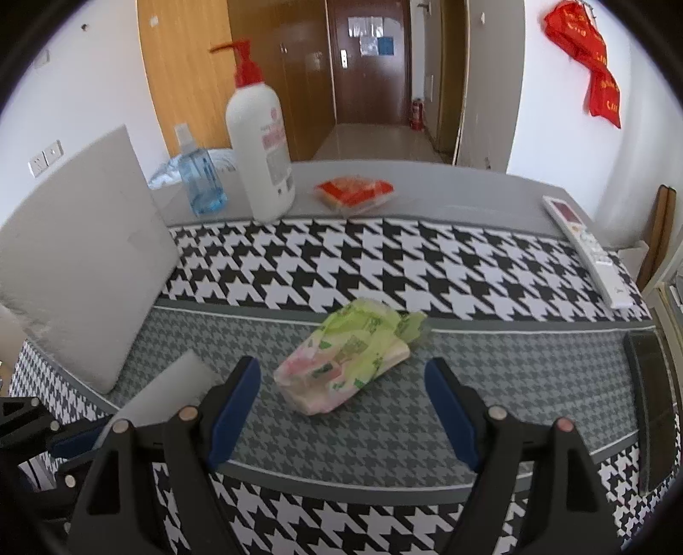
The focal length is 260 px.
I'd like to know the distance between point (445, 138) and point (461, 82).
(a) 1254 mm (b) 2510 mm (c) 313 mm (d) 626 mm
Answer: d
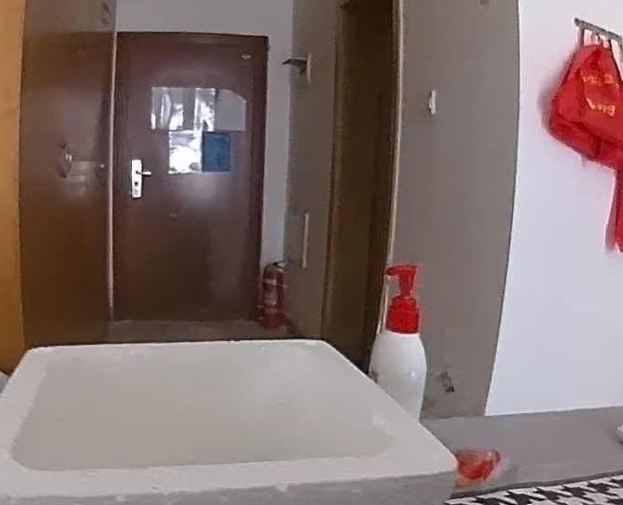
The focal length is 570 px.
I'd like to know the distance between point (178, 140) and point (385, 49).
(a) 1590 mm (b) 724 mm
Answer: a
